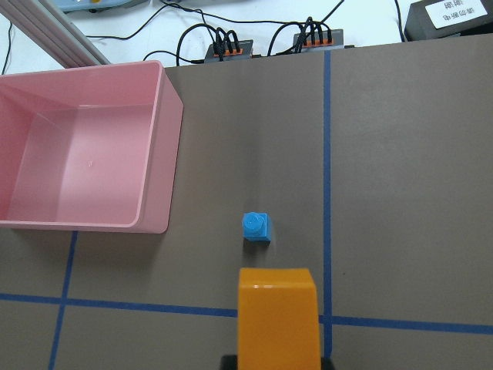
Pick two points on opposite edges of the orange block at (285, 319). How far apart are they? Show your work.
Physical size ≈ 3.2 cm
Endpoints: (238, 319), (317, 319)
Size in the image = 317 − 238 = 79 px
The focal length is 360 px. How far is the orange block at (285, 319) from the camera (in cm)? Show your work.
Depth = focal length × physical size / size in the image = 360 × 3.2 / 79 = 14.6 cm
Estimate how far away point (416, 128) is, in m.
0.495
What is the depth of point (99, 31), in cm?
84.8
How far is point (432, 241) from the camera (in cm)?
44.8
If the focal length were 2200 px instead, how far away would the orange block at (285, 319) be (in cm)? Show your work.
Depth = focal length × physical size / size in the image = 2200 × 3.2 / 79 = 89.1 cm
